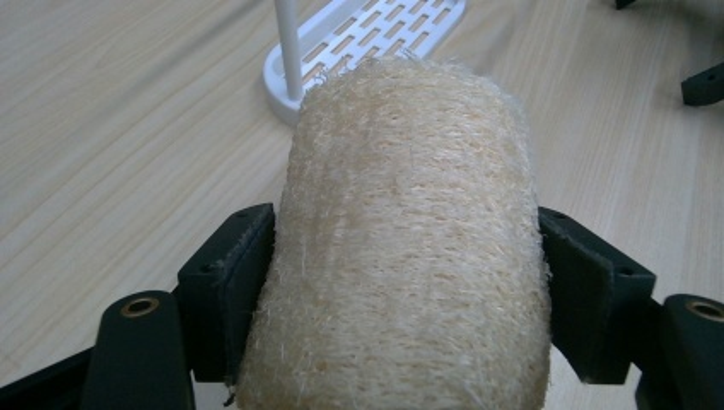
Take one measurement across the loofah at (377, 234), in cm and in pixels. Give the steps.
True span ≈ 5.5 cm
Opposite edges: (277, 234), (538, 234)
Apparent span = 538 − 277 = 261 px
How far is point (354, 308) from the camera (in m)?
0.059
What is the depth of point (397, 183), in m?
0.069
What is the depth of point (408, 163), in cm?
7.1
